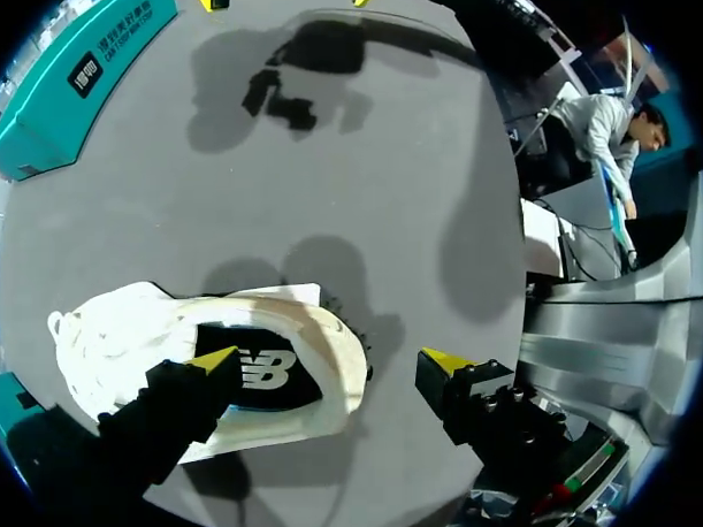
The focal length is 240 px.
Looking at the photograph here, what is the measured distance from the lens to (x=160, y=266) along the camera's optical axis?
0.167 metres

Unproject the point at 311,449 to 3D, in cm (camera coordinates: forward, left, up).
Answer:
(18.1, 3.6, -17.8)

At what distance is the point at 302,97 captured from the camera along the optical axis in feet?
0.695

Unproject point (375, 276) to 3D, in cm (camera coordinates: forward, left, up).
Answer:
(21.1, -2.1, -1.1)

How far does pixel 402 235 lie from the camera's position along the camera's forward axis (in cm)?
22.1

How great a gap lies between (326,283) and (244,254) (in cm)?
7.2

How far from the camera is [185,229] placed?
17.6 cm

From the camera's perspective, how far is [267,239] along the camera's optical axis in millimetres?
193

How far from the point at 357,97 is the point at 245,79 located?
0.131 m

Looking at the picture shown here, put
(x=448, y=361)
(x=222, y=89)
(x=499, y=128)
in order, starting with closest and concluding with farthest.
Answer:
(x=448, y=361)
(x=222, y=89)
(x=499, y=128)

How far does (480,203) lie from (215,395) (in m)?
0.293

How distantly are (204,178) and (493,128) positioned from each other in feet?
1.237

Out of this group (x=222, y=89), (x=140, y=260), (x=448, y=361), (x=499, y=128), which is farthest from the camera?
(x=499, y=128)

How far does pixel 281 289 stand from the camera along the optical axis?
0.620ft

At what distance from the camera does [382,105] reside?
9.17 inches

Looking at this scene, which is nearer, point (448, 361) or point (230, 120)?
point (448, 361)

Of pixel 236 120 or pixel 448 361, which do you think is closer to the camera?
pixel 448 361

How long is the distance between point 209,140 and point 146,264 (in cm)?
13.2

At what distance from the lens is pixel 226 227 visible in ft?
0.607

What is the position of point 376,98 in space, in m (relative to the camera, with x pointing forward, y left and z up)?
(0.232, -0.031, 0.189)

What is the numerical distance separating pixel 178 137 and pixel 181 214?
0.294 feet

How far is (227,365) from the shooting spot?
0.279 feet

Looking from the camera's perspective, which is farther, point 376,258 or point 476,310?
point 476,310
